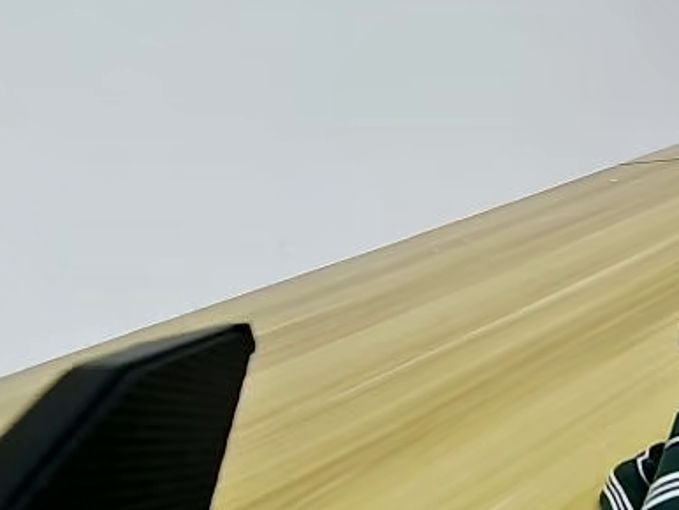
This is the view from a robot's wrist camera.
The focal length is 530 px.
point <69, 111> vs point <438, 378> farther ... point <69, 111>
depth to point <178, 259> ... 66 centimeters
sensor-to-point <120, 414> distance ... 6 centimeters
